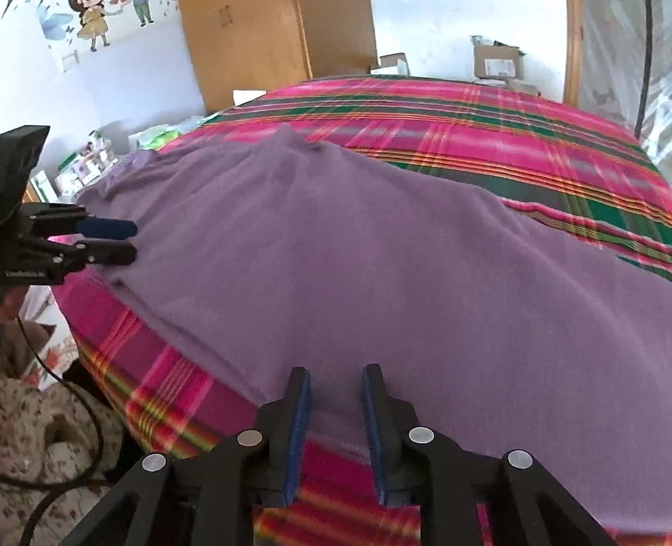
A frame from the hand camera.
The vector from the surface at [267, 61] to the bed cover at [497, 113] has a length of 44.7 inches.
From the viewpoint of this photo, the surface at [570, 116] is 15.3 inches away.
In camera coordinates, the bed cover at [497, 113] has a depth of 15.0 inches.
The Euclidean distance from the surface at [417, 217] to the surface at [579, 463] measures 5.9 inches.
